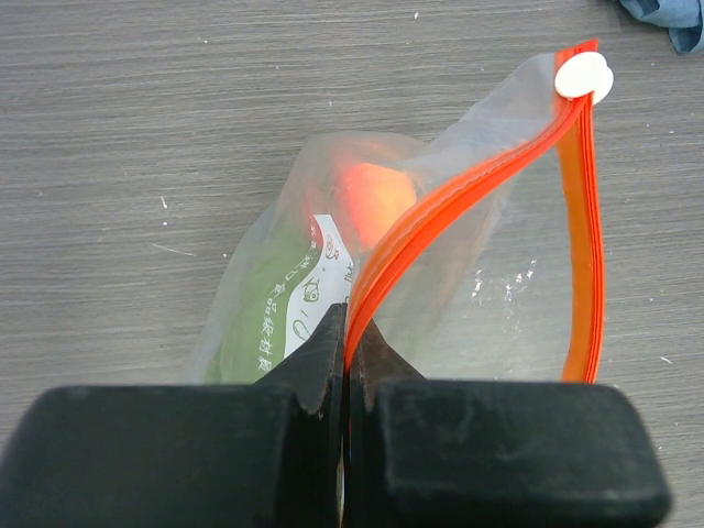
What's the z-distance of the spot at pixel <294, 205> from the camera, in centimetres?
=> 35.2
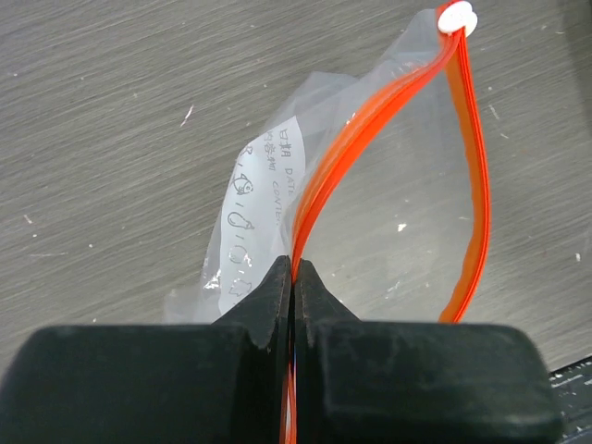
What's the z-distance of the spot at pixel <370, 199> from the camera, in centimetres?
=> 36.2
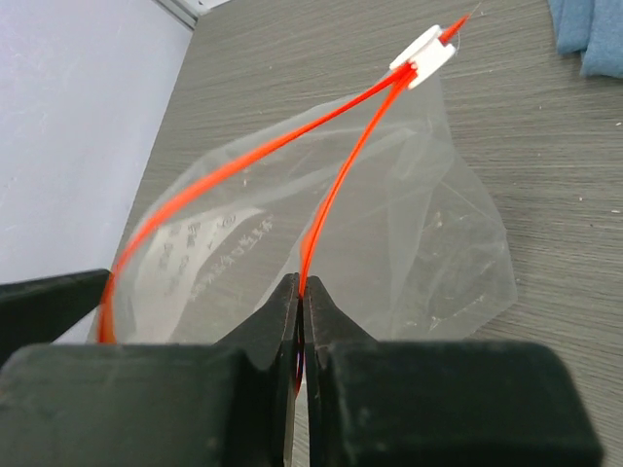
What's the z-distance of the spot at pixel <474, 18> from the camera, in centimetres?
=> 35.7
